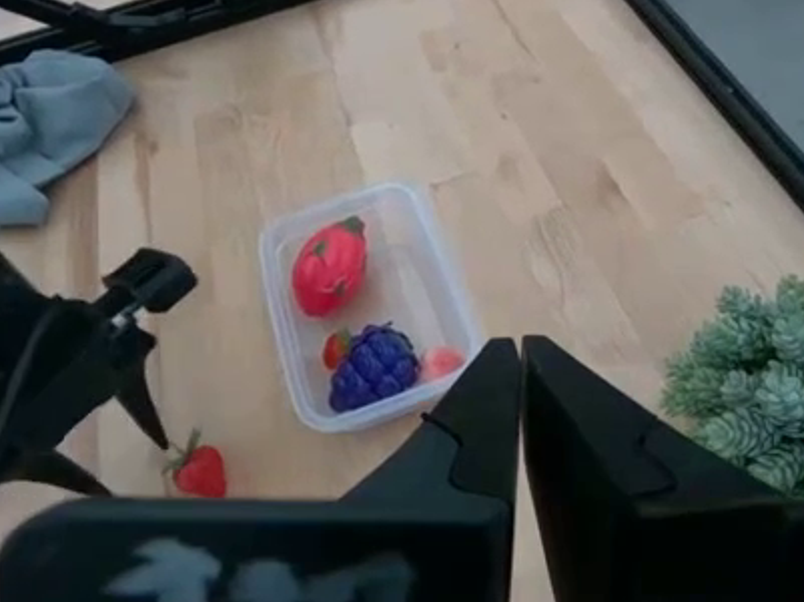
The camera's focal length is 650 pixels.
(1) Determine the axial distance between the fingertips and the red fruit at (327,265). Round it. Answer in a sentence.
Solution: The fingertips would come level with the red fruit at (327,265) after a forward move of 33 centimeters.
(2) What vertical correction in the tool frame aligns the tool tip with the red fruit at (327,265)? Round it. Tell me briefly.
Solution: Move the gripper 11 centimeters down.
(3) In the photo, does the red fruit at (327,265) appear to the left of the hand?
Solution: Yes
